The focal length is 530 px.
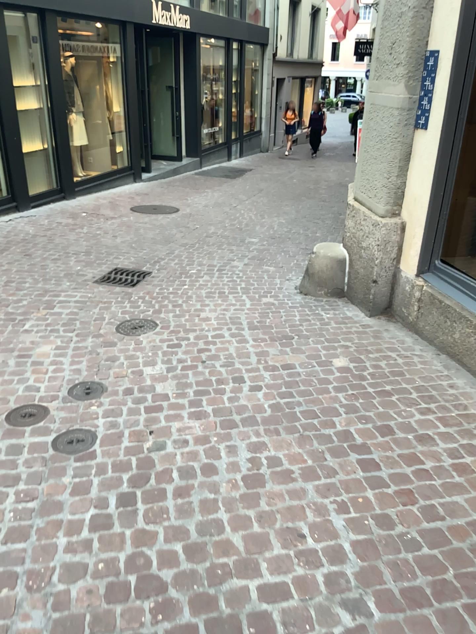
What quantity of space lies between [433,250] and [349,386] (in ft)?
3.81

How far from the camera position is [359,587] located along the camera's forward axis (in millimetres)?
1716

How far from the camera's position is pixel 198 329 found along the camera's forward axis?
3.69 meters

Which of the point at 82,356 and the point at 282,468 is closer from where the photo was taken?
the point at 282,468

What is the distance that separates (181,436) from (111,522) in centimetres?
60

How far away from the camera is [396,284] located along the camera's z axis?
378 cm

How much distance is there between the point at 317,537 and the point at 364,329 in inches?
77.9

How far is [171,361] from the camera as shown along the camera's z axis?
10.6 ft

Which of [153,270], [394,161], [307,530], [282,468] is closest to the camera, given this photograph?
[307,530]

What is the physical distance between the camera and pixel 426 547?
6.13 feet

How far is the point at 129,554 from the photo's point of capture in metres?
1.84

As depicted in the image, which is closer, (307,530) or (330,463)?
(307,530)

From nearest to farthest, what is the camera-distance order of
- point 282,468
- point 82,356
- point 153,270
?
point 282,468, point 82,356, point 153,270

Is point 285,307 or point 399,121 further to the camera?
point 285,307

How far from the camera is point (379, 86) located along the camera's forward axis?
359 centimetres

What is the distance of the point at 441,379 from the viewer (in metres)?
3.00

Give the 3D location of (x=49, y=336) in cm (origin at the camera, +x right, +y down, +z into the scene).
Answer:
(-125, 18, 356)

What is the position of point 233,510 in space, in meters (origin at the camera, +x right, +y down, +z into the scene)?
(-0.02, 0.77, 2.04)

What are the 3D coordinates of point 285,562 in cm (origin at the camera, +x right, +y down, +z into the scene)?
(16, 86, 180)

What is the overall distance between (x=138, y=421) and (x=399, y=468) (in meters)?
1.24

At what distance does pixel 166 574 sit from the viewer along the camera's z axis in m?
1.76

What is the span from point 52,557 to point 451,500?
4.92 feet

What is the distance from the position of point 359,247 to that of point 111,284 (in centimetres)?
210
